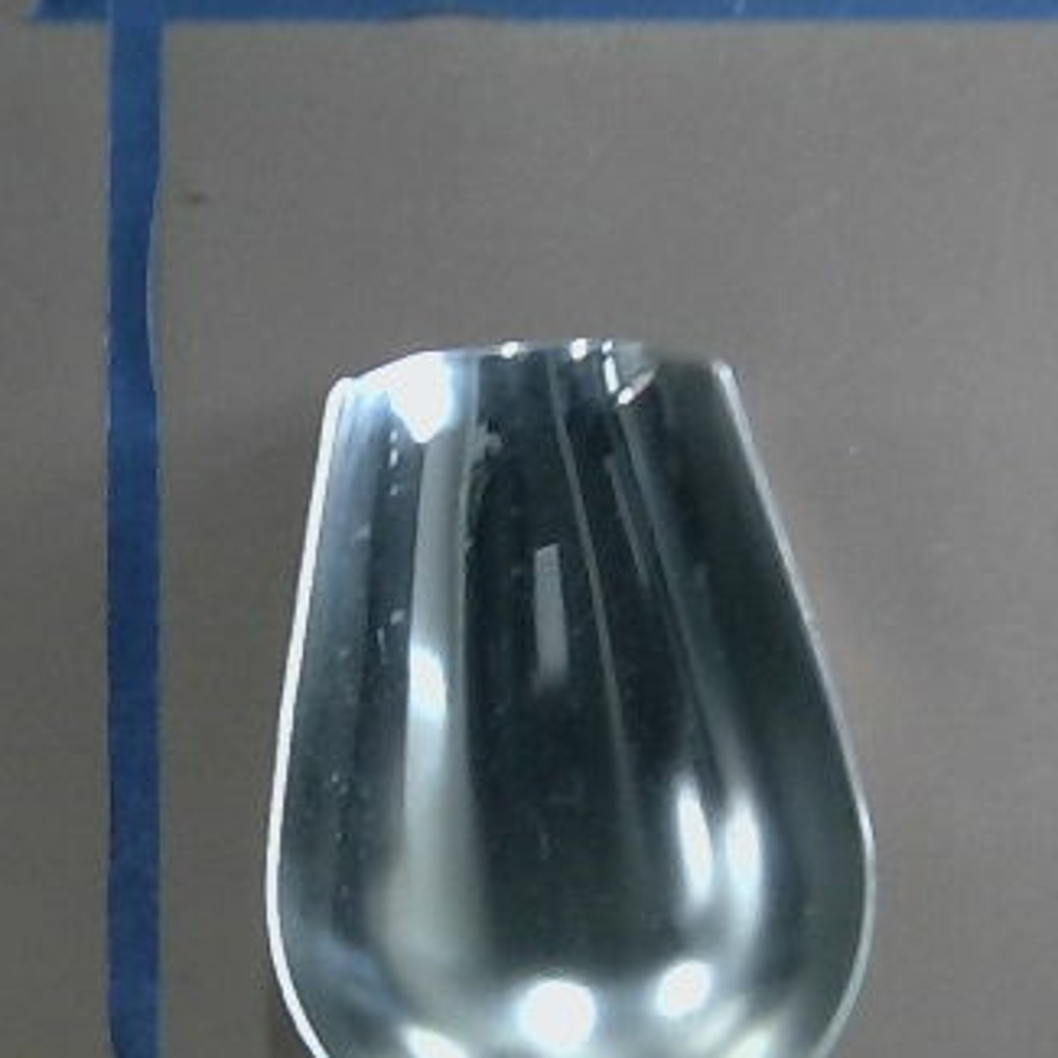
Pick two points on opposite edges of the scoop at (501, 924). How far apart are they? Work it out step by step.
True size ≈ 11.0 cm
Opposite edges: (268, 924), (870, 924)
Apparent size = 870 - 268 = 602 px
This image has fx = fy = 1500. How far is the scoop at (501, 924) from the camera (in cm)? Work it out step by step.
Depth = focal length * true size / apparent size = 1500 * 11.0 / 602 = 27.4 cm
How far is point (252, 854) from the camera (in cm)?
28.4
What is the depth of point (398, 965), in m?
0.264
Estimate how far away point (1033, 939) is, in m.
0.289
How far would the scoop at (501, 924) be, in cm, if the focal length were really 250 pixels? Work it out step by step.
Depth = focal length * true size / apparent size = 250 * 11.0 / 602 = 4.6 cm
